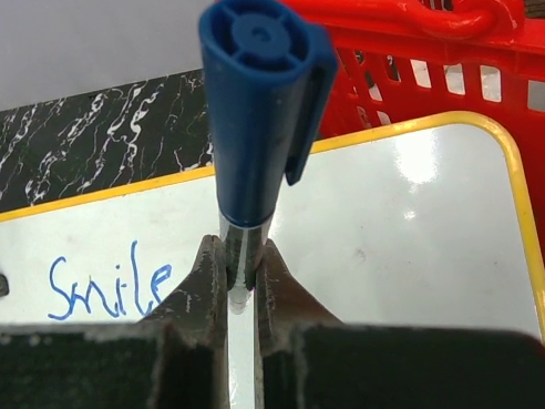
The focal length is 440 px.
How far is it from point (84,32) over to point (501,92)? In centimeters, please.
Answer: The segment joining point (84,32) and point (501,92) has a length of 59.2 centimetres.
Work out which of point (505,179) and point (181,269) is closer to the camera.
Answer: When point (505,179) and point (181,269) are compared by distance to the camera, the closer is point (505,179).
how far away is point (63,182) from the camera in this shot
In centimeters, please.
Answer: Point (63,182) has a depth from the camera of 59.2 centimetres.
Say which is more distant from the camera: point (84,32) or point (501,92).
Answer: Between point (84,32) and point (501,92), the more distant from the lens is point (84,32).
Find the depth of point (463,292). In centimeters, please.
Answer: Judging by eye, point (463,292) is 20.3 centimetres from the camera.
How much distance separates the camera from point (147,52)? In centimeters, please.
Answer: The range from the camera to point (147,52) is 61.9 centimetres.
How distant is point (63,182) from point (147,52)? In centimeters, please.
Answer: Straight-line distance, point (147,52) to point (63,182): 22.3 centimetres.
